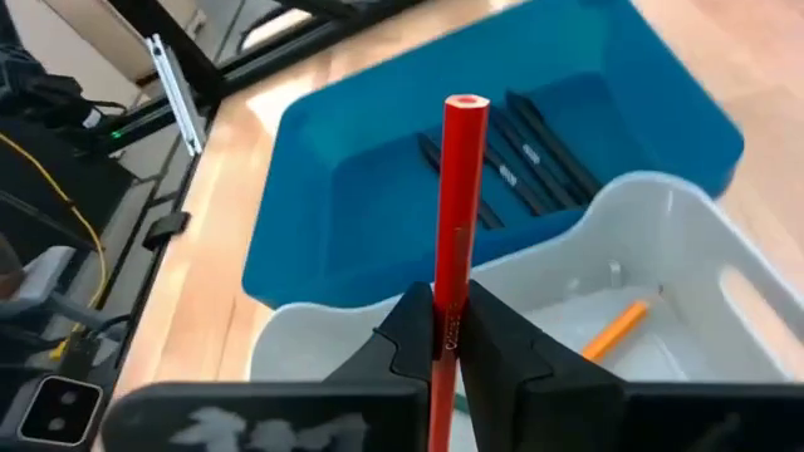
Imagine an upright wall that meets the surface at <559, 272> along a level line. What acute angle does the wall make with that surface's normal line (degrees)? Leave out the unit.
87

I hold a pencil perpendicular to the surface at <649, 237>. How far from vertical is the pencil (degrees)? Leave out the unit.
84

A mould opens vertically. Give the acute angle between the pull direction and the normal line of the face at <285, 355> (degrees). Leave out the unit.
80

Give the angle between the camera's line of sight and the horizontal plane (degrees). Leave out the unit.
47

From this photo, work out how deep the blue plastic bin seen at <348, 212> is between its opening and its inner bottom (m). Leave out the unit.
0.064

